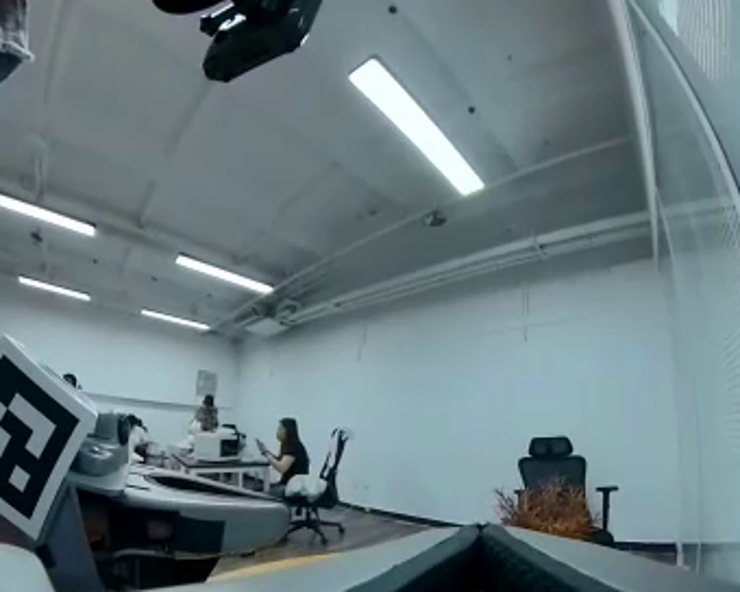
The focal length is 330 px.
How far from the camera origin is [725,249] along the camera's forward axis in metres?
0.431

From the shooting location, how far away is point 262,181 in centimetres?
368.6

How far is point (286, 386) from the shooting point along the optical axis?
18.307 feet

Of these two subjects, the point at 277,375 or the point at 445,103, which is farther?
the point at 277,375

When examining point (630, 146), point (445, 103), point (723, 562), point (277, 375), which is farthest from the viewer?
point (277, 375)

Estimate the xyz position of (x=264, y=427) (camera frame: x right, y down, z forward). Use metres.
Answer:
(-2.011, 2.269, 5.840)

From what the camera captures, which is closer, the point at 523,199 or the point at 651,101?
the point at 651,101

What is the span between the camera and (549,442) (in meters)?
1.917

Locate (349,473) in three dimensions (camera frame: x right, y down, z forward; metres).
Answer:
(-0.377, 2.237, 3.947)

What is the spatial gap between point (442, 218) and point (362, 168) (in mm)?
1131

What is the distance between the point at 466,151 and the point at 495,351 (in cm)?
190.4

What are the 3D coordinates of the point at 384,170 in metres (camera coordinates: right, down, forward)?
(0.098, -1.231, 3.315)

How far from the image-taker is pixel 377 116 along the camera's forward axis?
2.768 meters

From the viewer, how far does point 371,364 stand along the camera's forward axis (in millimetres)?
4192

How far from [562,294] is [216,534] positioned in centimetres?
310.2

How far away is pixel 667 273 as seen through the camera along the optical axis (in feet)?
4.978

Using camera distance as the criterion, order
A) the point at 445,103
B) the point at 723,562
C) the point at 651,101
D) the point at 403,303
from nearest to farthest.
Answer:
the point at 723,562 → the point at 651,101 → the point at 445,103 → the point at 403,303

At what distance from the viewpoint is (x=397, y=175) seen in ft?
10.936

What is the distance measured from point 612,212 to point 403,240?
231.3 centimetres

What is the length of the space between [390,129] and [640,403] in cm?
309.9

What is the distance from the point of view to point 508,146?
2.706m

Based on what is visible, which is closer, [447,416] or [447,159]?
[447,159]

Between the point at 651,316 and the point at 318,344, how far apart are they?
4.412 metres
